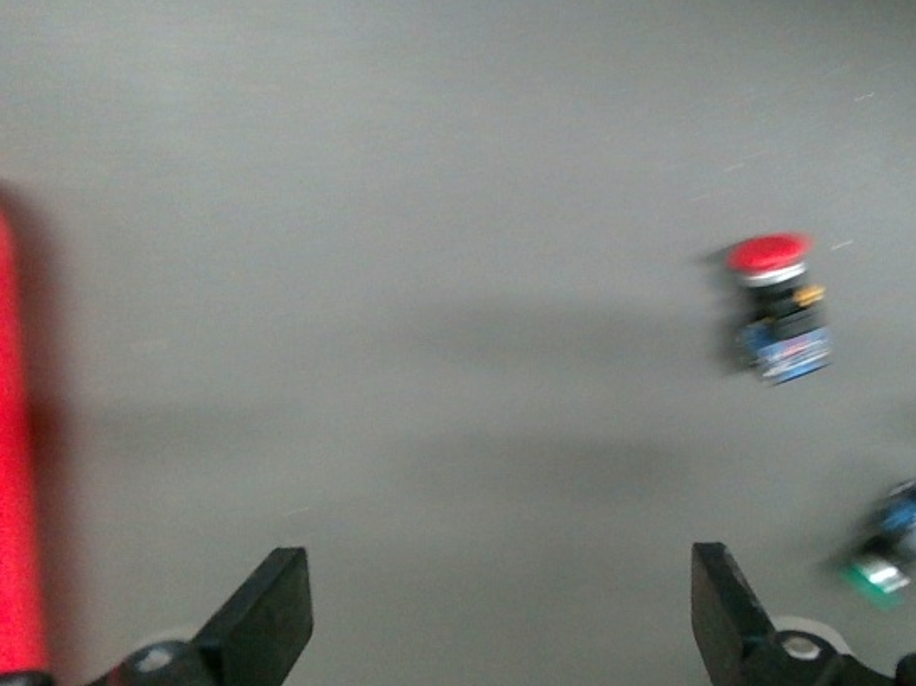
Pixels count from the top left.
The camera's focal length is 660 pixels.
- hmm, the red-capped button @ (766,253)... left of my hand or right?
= right
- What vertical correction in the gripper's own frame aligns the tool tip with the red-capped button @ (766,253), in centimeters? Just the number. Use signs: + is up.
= 9.3
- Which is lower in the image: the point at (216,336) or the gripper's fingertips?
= the gripper's fingertips
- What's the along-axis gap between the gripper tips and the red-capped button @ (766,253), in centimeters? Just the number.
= 19.8
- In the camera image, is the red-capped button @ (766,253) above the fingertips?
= yes
